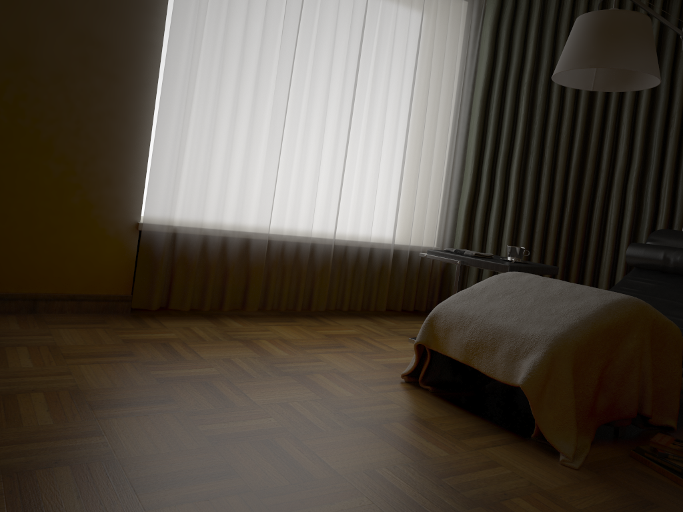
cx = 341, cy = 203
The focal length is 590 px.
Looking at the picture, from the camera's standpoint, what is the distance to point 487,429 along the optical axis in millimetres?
2063

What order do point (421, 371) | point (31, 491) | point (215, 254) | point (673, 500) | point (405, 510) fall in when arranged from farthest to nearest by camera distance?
point (215, 254) → point (421, 371) → point (673, 500) → point (405, 510) → point (31, 491)

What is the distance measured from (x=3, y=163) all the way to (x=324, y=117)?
1.68m

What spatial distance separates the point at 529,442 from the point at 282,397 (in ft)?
2.83

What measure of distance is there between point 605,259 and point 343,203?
183 cm

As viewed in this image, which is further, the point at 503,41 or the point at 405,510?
the point at 503,41

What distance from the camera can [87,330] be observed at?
2651mm

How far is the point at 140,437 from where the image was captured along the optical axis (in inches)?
65.0

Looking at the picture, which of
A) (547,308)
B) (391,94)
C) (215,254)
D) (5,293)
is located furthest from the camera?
(391,94)

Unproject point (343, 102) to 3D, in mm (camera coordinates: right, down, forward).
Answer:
(10, -608, 3557)

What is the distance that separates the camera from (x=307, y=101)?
3.45 metres

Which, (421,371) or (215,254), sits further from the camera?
(215,254)

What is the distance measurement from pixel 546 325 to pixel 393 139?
197 cm

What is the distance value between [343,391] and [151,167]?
151 centimetres

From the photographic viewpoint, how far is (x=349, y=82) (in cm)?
359

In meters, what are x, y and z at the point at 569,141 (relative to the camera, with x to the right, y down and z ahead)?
(1.54, -0.41, 3.97)

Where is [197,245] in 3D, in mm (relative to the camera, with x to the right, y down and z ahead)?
(-764, 226, 3115)

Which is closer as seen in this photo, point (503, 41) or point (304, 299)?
point (304, 299)

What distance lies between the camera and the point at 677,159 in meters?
3.88

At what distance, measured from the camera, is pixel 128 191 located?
3.02 meters

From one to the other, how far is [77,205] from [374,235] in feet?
5.85

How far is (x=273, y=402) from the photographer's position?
6.74 ft

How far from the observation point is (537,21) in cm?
398
